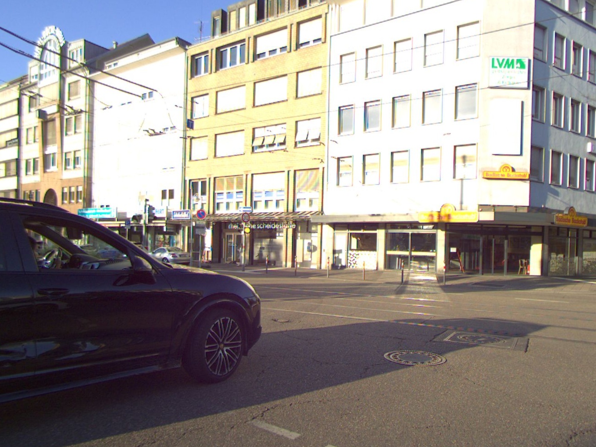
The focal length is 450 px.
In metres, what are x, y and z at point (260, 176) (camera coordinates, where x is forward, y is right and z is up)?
(31.84, -2.62, 3.14)

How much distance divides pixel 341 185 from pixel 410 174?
4.41m

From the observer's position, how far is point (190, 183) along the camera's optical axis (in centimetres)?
3611

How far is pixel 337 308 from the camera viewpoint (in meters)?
9.66

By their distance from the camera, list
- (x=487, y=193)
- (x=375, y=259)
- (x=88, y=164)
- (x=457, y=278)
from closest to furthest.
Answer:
(x=457, y=278), (x=487, y=193), (x=375, y=259), (x=88, y=164)

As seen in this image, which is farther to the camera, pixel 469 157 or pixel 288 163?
pixel 288 163

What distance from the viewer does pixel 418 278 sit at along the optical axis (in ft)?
68.2

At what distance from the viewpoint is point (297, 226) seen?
31336 millimetres

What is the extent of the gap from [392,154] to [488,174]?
552 centimetres

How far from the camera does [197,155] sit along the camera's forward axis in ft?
117

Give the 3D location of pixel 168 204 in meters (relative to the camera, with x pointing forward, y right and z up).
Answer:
(37.32, -10.62, 1.50)

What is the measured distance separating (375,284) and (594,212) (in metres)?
18.2

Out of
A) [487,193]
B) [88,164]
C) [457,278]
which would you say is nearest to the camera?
[457,278]

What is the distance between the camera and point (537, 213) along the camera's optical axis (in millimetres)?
20936

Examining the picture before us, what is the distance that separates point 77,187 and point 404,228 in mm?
33905

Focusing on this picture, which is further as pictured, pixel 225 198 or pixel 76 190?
pixel 76 190

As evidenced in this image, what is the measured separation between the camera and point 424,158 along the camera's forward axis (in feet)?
81.7

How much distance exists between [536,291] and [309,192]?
16.3 meters

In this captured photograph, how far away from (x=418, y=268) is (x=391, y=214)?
3.40 meters

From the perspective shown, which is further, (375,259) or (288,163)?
(288,163)

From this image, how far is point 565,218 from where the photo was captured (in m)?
21.9

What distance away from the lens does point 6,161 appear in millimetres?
53909

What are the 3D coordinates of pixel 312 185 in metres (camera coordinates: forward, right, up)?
(29.26, 0.98, 2.33)
